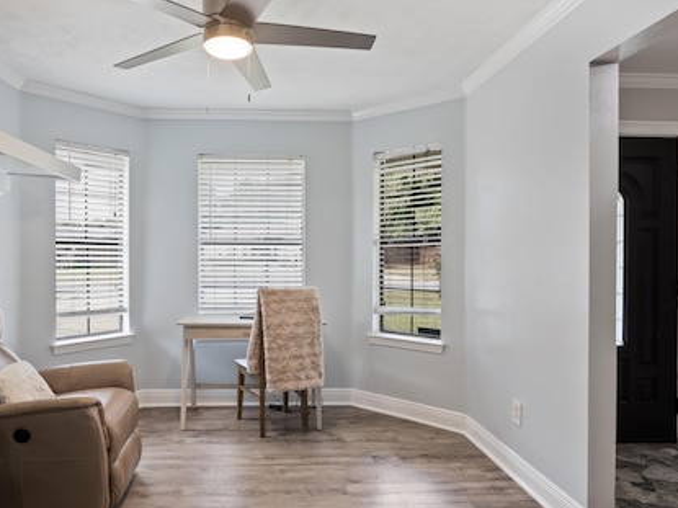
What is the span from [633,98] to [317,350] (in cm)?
278

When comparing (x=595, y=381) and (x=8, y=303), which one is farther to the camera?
(x=8, y=303)

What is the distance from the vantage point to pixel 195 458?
3196 millimetres

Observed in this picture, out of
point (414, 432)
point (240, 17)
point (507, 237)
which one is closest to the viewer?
point (240, 17)

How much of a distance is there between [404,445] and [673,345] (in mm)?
1977

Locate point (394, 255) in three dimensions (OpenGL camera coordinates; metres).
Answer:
(0.45, -0.02, -4.37)

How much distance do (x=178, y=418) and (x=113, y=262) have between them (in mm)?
1406

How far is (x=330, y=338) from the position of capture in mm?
4556

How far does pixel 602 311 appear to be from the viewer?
2466mm

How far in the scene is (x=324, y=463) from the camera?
3217 millimetres

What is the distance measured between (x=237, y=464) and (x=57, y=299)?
1924 mm

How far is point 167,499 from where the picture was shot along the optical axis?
2.64 m

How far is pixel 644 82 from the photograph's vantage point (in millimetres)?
3772

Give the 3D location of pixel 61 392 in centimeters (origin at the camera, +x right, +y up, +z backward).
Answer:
(-164, -82, -286)

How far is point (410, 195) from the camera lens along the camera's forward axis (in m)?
4.29

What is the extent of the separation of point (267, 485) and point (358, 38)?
7.74 feet

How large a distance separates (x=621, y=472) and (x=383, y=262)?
2160 mm

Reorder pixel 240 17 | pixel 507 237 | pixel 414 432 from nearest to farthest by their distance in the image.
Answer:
pixel 240 17 → pixel 507 237 → pixel 414 432

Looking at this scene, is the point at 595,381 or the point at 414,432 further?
the point at 414,432

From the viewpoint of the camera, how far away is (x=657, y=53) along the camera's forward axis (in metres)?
3.39

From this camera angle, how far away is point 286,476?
9.81 ft

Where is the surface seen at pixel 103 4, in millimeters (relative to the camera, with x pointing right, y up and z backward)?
(-1187, 1257, -2517)
